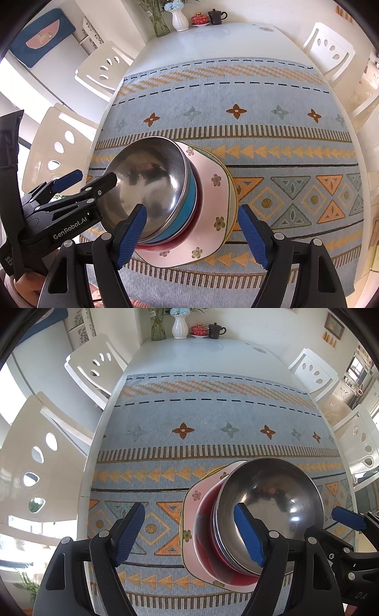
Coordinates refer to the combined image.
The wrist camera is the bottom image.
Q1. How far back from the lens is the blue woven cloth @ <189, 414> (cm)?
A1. 31.8 centimetres

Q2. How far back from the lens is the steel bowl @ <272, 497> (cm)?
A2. 14.3 centimetres

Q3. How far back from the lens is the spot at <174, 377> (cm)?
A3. 39.0 centimetres

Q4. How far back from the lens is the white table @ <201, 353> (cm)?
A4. 49.4 centimetres

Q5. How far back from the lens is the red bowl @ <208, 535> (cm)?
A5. 12.2 centimetres

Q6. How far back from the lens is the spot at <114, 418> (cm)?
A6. 31.6 centimetres

